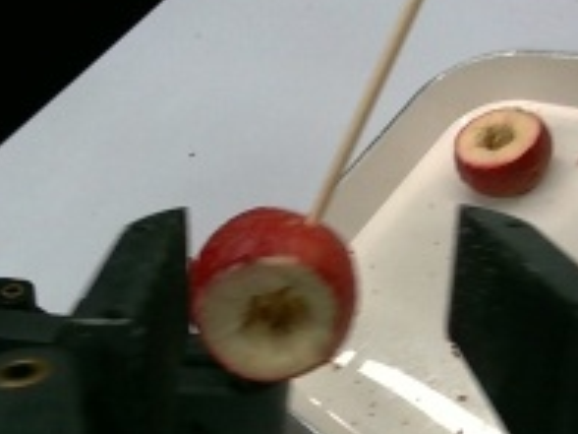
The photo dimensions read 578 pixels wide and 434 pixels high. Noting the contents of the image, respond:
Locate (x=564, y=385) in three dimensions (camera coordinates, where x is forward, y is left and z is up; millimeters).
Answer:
(71, -30, -19)

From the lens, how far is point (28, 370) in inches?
2.53

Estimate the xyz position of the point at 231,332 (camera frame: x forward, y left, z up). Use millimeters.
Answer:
(114, 10, -20)

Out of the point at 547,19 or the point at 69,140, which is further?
the point at 69,140

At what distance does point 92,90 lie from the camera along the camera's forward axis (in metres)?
0.466

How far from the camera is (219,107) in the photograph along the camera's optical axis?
353 mm

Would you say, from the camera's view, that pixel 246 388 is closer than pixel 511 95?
Yes

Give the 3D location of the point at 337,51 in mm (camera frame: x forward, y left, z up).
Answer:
(332, -25, 85)

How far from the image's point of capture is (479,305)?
3.64 inches

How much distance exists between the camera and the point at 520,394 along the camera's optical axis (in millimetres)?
82

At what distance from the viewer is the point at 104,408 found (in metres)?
0.069

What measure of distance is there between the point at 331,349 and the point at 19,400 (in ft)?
0.207

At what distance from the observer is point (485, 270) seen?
0.090 metres

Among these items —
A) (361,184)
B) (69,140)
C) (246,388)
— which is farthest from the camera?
(69,140)

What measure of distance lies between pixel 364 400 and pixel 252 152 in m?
0.153

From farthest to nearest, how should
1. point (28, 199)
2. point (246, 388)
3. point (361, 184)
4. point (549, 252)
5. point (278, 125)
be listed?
point (28, 199)
point (278, 125)
point (361, 184)
point (246, 388)
point (549, 252)

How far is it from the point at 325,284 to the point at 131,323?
46mm

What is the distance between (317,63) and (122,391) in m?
0.285

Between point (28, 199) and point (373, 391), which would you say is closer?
point (373, 391)

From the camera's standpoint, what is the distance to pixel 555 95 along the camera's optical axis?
226 mm

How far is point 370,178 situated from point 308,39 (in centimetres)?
14.9

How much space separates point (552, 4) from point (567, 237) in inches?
5.18

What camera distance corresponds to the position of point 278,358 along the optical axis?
0.114 m
